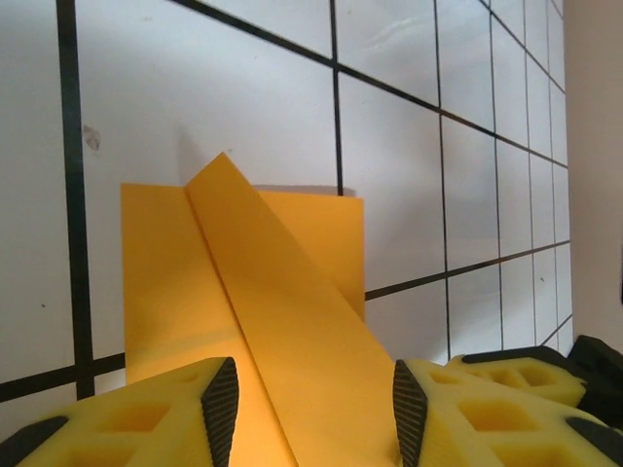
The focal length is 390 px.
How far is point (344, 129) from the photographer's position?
16.5 centimetres

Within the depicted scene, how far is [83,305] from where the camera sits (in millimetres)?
91

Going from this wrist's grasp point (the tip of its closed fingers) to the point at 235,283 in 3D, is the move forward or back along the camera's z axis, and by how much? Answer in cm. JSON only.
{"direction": "forward", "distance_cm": 2.2}

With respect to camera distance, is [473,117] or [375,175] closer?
[375,175]

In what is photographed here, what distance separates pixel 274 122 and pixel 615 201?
59.5cm

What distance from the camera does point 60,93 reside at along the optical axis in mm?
89

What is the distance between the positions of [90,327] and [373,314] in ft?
0.39

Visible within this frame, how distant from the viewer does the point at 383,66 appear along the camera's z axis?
18.9cm

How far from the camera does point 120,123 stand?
3.86 inches

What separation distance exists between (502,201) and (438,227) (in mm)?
121

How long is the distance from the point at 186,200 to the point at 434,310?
0.539 feet

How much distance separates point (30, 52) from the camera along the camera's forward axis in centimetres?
8.5

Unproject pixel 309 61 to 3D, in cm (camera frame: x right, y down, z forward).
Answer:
(0.0, -6.8, 15.0)

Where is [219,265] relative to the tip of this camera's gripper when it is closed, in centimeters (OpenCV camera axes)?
(-2.8, -2.5, 2.2)

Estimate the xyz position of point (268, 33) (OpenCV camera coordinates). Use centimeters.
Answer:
(-1.5, -7.1, 13.5)

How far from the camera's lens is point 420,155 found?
0.21 meters

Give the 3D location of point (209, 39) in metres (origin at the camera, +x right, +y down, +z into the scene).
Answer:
(-0.031, -0.061, 0.118)

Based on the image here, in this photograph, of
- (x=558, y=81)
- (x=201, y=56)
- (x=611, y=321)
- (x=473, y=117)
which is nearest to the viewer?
(x=201, y=56)

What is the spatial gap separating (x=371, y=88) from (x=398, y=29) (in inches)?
1.84

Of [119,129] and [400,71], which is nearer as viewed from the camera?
[119,129]

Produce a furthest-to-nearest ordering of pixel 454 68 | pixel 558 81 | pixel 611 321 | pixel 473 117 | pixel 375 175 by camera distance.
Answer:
pixel 611 321 → pixel 558 81 → pixel 473 117 → pixel 454 68 → pixel 375 175

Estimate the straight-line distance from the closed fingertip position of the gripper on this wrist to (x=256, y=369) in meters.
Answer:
0.04

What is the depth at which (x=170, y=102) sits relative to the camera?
0.355ft

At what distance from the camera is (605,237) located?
0.54m

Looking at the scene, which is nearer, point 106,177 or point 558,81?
point 106,177

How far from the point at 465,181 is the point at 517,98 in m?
0.16

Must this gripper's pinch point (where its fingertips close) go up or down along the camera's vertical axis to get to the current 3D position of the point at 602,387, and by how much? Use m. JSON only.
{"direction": "down", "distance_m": 0.019}
